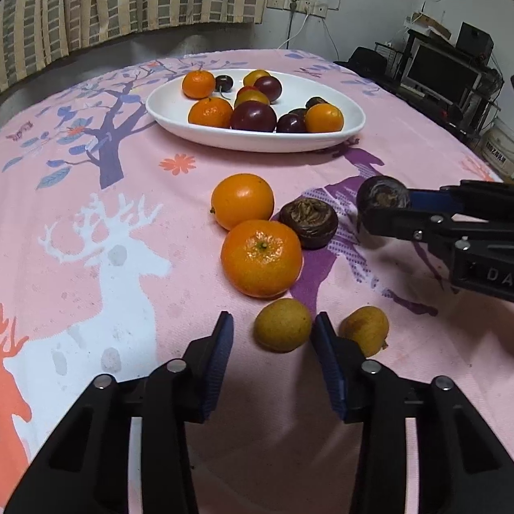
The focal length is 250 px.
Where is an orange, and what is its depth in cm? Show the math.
Pixel: (261, 257)
Edges: (220, 256), (302, 261)
Span in pixels = √((302 - 220)² + (261 - 256)²) = 82 px
Actual span ≈ 4.2 cm
Distance = focal length · actual span / span in pixels = 250 · 4.2 / 82 = 12.8 cm
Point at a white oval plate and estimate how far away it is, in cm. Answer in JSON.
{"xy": [168, 105], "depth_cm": 24.4}
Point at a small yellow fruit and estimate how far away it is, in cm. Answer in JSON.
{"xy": [366, 327], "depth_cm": 11.3}
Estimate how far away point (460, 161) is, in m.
0.30
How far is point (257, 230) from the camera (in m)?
0.12
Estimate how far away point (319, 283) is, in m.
0.15
